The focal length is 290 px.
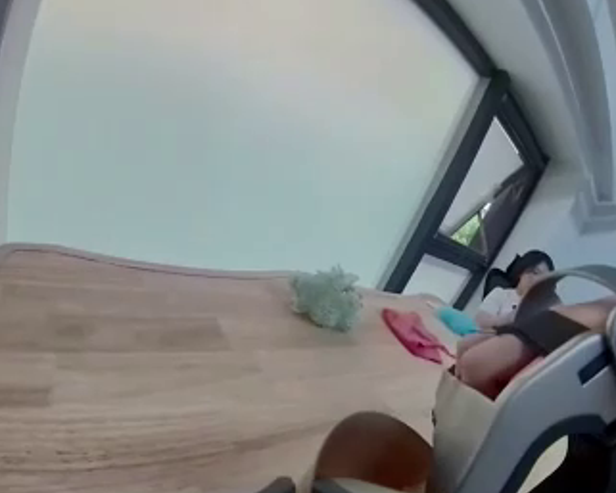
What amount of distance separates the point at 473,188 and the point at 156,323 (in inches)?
73.70

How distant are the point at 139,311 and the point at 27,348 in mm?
154

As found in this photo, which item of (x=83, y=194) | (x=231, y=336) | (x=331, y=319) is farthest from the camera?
(x=83, y=194)

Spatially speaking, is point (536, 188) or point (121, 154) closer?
point (121, 154)

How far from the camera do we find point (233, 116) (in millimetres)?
803

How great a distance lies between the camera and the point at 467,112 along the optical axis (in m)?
1.22

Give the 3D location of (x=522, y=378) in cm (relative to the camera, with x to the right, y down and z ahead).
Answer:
(7.1, 3.9, 7.5)

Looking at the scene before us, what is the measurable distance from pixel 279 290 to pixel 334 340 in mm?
167

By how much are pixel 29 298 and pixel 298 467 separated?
15.84 inches

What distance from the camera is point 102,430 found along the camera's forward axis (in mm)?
183

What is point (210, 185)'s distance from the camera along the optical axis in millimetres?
847

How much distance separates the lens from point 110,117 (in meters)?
0.64

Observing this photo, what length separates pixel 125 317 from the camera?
0.34m

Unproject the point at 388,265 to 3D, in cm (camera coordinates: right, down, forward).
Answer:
(39.5, 8.5, 140.9)

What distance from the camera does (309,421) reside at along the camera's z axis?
0.29m

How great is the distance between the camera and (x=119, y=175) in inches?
27.86

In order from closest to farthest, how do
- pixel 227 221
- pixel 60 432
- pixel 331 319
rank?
1. pixel 60 432
2. pixel 331 319
3. pixel 227 221

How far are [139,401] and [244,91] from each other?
2.653 feet

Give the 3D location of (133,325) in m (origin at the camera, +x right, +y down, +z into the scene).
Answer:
(-0.228, 0.093, 0.329)

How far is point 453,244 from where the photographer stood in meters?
1.54

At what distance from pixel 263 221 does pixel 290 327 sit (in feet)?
1.86

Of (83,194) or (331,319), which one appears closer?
(331,319)

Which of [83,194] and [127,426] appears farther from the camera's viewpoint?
[83,194]
